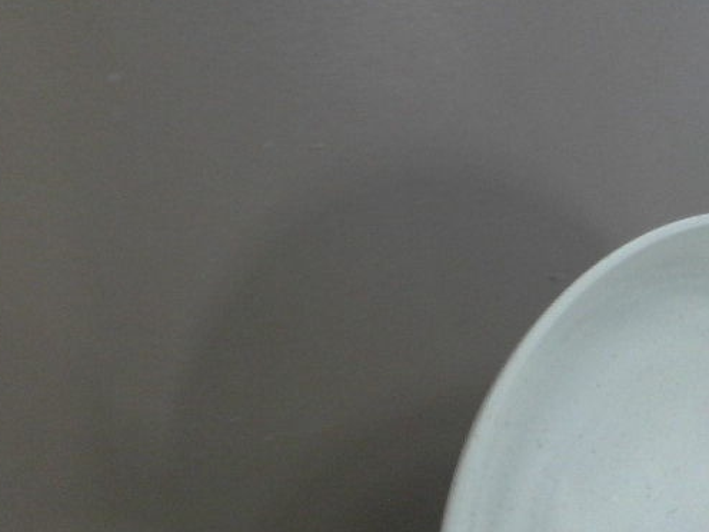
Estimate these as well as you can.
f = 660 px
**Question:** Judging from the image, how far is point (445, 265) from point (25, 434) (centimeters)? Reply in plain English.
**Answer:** The Euclidean distance from point (445, 265) to point (25, 434) measures 14.1 cm.

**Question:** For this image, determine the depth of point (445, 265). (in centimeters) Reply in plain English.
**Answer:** Point (445, 265) appears at a camera distance of 23.9 cm.

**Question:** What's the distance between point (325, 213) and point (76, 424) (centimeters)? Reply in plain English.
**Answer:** The straight-line distance between point (325, 213) and point (76, 424) is 9.7 cm.

